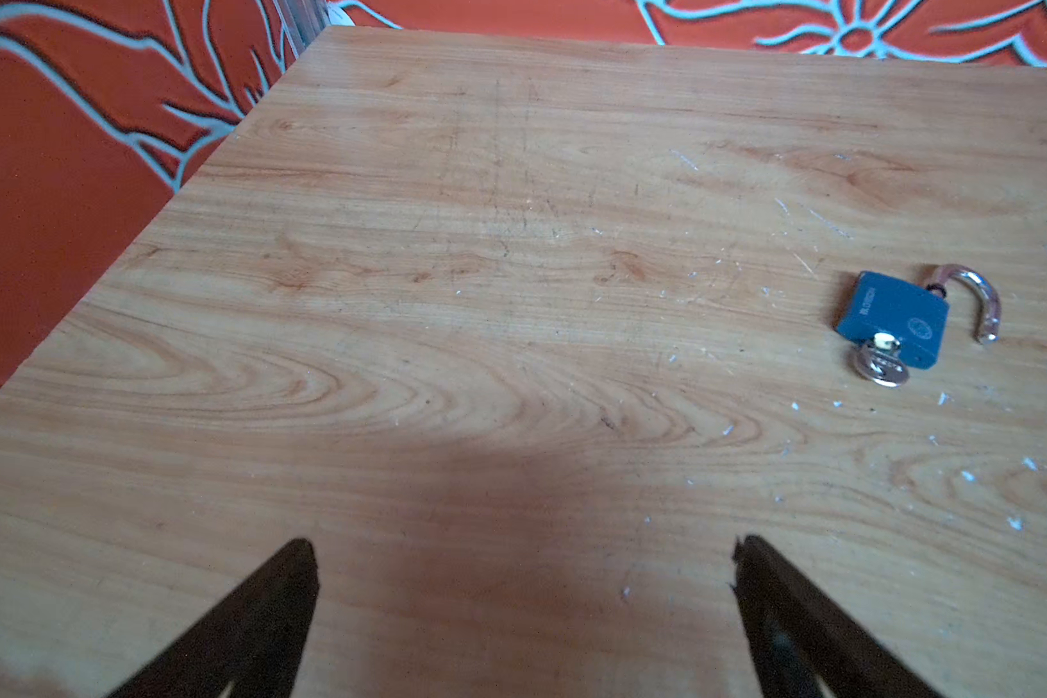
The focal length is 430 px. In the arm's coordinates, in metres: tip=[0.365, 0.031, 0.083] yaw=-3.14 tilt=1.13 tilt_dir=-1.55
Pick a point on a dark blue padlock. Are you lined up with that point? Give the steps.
Dark blue padlock: at (894, 320)
Spot straight below the gripper: (525, 605)
Offset right in the image ≈ 0.168 m
Offset up in the image ≈ 0.098 m
Image right, in the arm's axes = (cos(yaw), sin(yaw)) = (cos(-3.14), sin(-3.14)) = (-1.000, -0.002)
Image up, in the arm's axes = (-sin(yaw), cos(yaw)) = (0.002, -1.000)
Move = offset right × image right + offset up × image up = 0.168 × (-1.000, -0.002) + 0.098 × (0.002, -1.000) = (-0.168, -0.098) m
Goal = tip + move = (0.365, 0.031) + (-0.168, -0.098) = (0.197, -0.067) m
Length of the move = √((-0.168)² + (-0.098)²) = 0.194 m
Lined up (within 0.02 m)? 0.194 ≥ 0.02, so no
